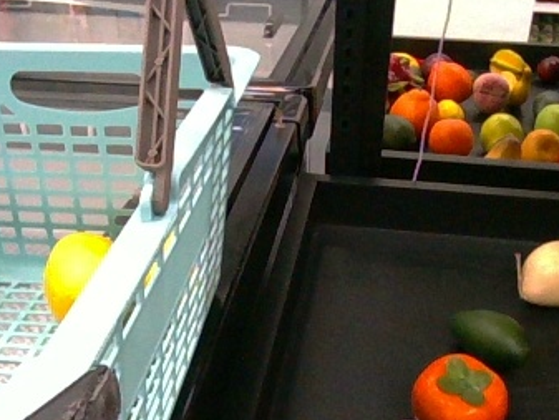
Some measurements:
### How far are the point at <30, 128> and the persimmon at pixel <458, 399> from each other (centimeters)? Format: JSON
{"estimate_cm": 42.0}

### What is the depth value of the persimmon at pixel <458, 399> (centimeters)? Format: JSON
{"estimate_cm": 57.0}

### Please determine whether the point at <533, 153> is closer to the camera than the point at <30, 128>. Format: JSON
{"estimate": false}

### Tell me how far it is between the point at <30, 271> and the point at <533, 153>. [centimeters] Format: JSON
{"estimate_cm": 82.5}

